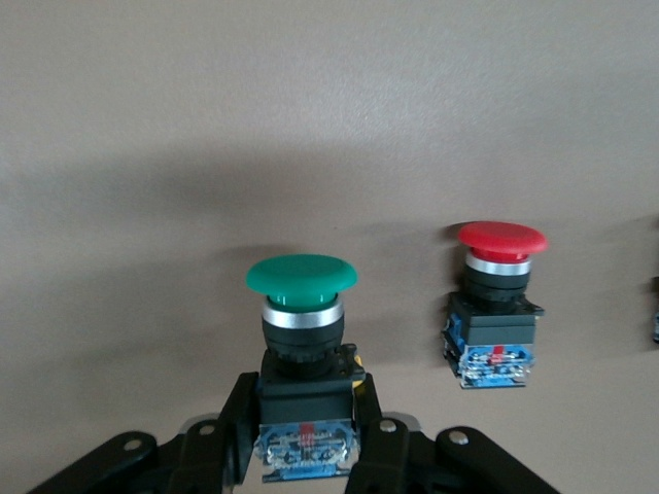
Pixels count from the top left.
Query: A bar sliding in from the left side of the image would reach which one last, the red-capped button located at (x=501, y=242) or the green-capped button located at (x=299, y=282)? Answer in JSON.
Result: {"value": "the red-capped button"}
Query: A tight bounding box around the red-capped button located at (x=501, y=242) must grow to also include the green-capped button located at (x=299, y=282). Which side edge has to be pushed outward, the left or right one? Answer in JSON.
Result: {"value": "left"}
